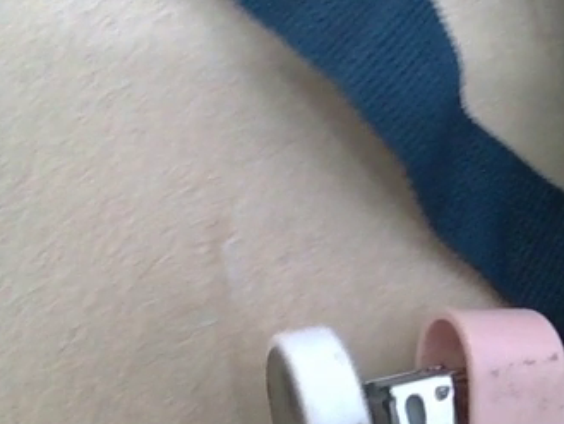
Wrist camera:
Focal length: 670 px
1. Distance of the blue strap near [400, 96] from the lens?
11.5 centimeters
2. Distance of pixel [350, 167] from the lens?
11.7 centimeters
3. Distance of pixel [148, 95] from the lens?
11.3 centimeters
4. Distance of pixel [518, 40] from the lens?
12.7 centimeters
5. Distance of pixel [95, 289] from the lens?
10.6 centimeters
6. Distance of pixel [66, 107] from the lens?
11.1 centimeters
